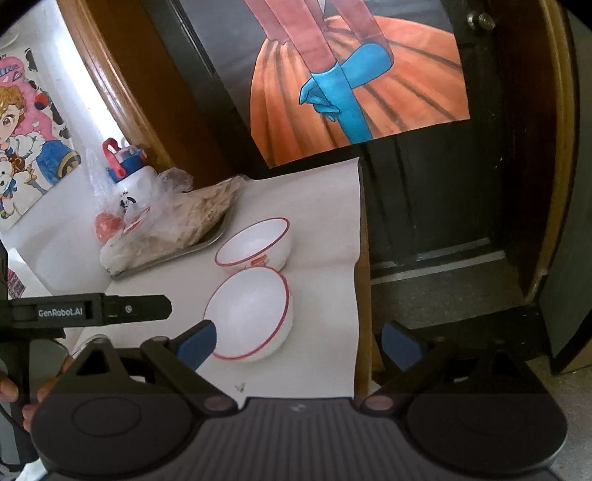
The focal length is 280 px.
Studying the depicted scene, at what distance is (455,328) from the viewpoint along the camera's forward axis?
2.520 ft

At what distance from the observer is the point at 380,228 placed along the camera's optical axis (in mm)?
891

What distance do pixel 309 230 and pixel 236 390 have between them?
200 mm

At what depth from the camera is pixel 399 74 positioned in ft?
1.745

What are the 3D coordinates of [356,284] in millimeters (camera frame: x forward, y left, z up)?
(235, -50, -23)

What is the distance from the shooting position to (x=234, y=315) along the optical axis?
0.245m

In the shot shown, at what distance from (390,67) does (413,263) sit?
0.691m

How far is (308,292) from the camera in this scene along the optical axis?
0.254 meters

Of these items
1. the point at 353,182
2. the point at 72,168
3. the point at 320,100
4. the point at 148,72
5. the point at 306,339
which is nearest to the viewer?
the point at 306,339

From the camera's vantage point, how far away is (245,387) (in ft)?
0.679

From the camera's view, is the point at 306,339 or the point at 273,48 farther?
the point at 273,48

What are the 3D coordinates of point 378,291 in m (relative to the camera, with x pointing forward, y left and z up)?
(1.006, -0.302, -0.127)

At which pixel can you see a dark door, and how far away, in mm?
(437, 207), 796 mm

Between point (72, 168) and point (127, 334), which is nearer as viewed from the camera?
point (127, 334)

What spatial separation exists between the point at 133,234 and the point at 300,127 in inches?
19.55

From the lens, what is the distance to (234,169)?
0.778 meters

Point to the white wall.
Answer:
[48,33]

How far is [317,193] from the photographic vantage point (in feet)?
1.275
